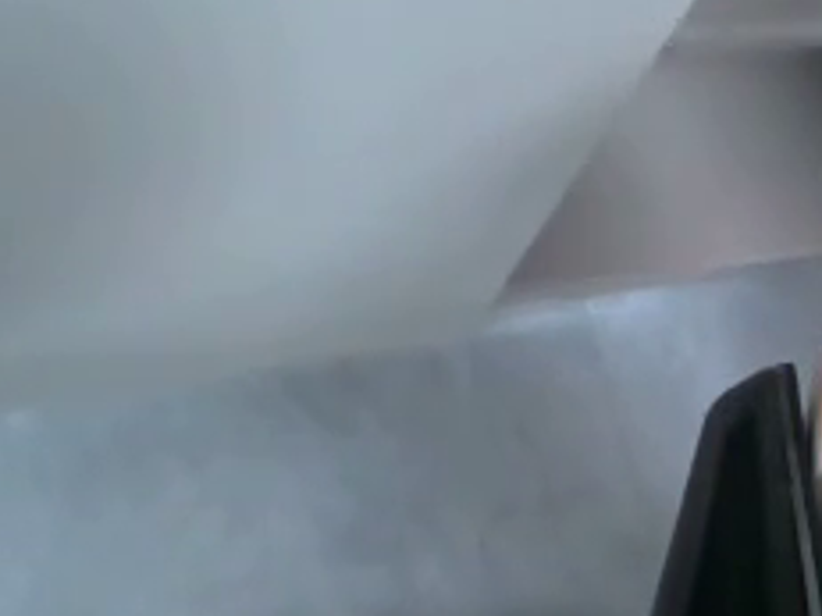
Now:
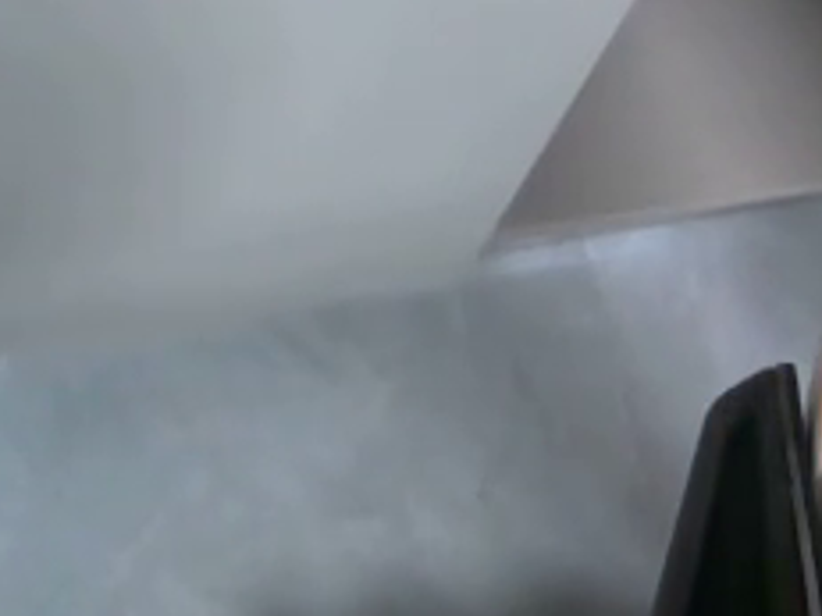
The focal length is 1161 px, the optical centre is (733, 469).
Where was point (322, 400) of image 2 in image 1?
[330, 451]
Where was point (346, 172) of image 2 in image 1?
[365, 242]
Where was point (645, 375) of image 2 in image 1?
[642, 429]
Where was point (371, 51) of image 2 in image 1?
[394, 138]
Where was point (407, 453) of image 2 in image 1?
[410, 503]
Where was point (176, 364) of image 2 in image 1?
[191, 415]
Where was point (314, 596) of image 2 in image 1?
out of view
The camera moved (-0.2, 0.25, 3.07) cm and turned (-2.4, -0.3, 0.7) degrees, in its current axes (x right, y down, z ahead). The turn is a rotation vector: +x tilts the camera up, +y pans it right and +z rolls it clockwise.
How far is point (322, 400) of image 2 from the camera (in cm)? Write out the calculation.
In image 1: (330, 451)
Lens distortion: small
Without the rotation = (330, 451) rotated by (2.4, 0.3, -0.7) degrees = (336, 407)
Parallax in x = 336 − 322 = 14 px
Pixels from centre = 336 − 733 = -397 px
Depth = (focal length × move right − pixels from centre × move ahead) / parallax = (1161 × (-0.2) − (-397) × 3.07) / 14 = (-232.2 − (-1218.79)) / 14 = 986.59 / 14 = 70.5 cm
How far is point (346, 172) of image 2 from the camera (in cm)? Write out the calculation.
In image 1: (365, 242)
Lens distortion: small
Without the rotation = (365, 242) rotated by (2.4, 0.3, -0.7) degrees = (365, 196)
Parallax in y = 196 − 172 = 24 px
Pixels from centre = 196 − 469 = -273 px
Depth = (focal length × move down − pixels from centre × move ahead) / parallax = (1161 × 0.25 − (-273) × 3.07) / 24 = (290.25 − (-838.11)) / 24 = 1128.36 / 24 = 47.0 cm
